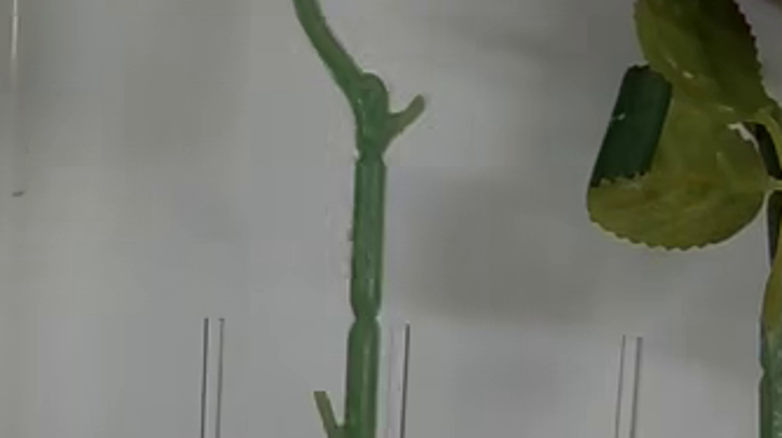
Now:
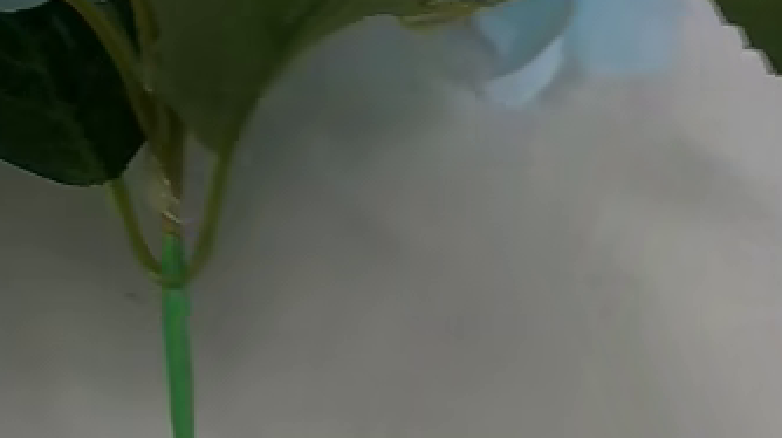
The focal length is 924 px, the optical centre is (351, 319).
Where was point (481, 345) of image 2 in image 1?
out of view
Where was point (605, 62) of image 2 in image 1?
out of view
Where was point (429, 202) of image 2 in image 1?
out of view
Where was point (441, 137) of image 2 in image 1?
out of view
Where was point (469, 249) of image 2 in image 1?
out of view
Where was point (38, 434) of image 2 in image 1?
out of view
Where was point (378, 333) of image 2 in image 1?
out of view
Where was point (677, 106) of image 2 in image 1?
out of view
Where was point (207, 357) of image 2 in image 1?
out of view
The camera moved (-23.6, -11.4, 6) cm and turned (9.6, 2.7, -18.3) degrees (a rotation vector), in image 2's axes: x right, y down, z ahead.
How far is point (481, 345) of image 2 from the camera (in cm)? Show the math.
Match in image 1: out of view, so can't triangulate
Depth by eye ≈ 17.4 cm
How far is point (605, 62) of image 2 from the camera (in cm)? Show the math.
Match in image 1: out of view, so can't triangulate
Depth by eye ≈ 18.0 cm
